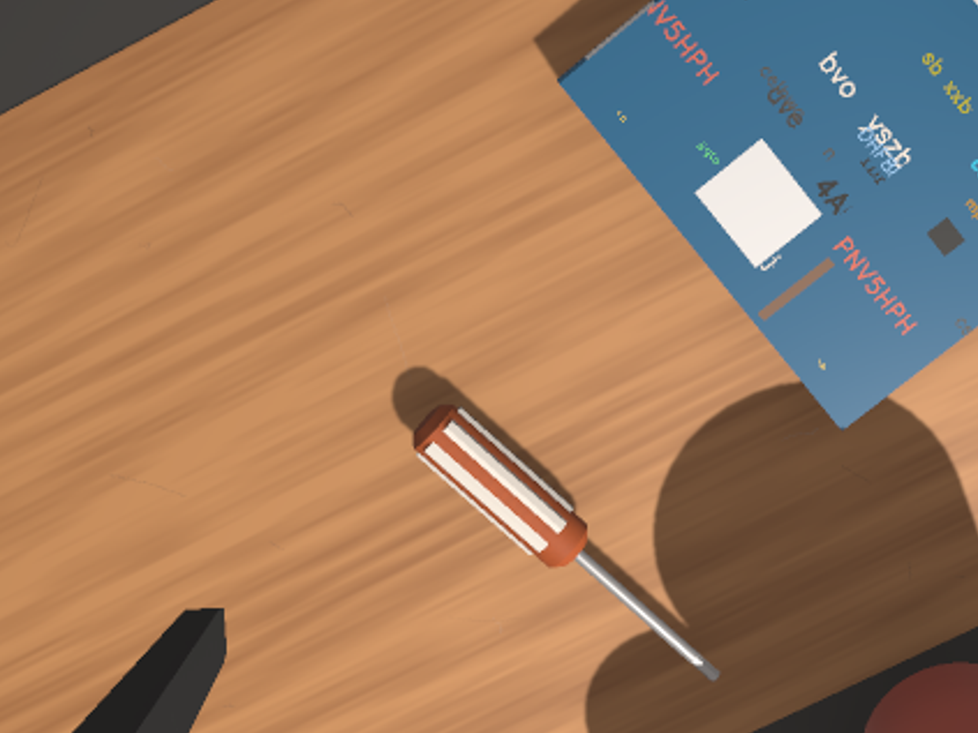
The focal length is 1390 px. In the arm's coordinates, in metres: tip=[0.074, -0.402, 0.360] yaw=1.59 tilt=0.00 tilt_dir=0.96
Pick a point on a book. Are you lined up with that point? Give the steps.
Book: at (902, 61)
Where the gripper would land: (615, 204)
Offset right in the picture: about 0.082 m
Offset up in the picture: about 0.042 m
Picture right, in the arm's axes = (cos(yaw), sin(yaw)) = (cos(1.59), sin(1.59)) = (-0.019, 1.000)
Picture up, in the arm's axes = (-sin(yaw), cos(yaw)) = (-1.000, -0.019)
Move = offset right * picture right + offset up * picture up = 0.082 * (-0.019, 1.000) + 0.042 * (-1.000, -0.019) = (-0.044, 0.081) m
Goal = tip + move = (0.074, -0.402) + (-0.044, 0.081) = (0.030, -0.321) m
Length of the move = sqrt((-0.044)^2 + 0.081^2) = 0.092 m
Lined up (within 0.02 m)? 0.092 >= 0.02, so no
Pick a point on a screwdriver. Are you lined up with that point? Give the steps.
Screwdriver: at (523, 507)
Where the gripper would land: (615, 204)
Offset right in the picture: about -0.030 m
Offset up in the picture: about -0.090 m
Picture right, in the arm's axes = (cos(yaw), sin(yaw)) = (cos(1.59), sin(1.59)) = (-0.019, 1.000)
Picture up, in the arm's axes = (-sin(yaw), cos(yaw)) = (-1.000, -0.019)
Move = offset right * picture right + offset up * picture up = -0.030 * (-0.019, 1.000) + (-0.090) * (-1.000, -0.019) = (0.091, -0.028) m
Goal = tip + move = (0.074, -0.402) + (0.091, -0.028) = (0.165, -0.430) m
Length of the move = sqrt(0.091^2 + (-0.028)^2) = 0.095 m
Lined up (within 0.02 m)? 0.095 >= 0.02, so no
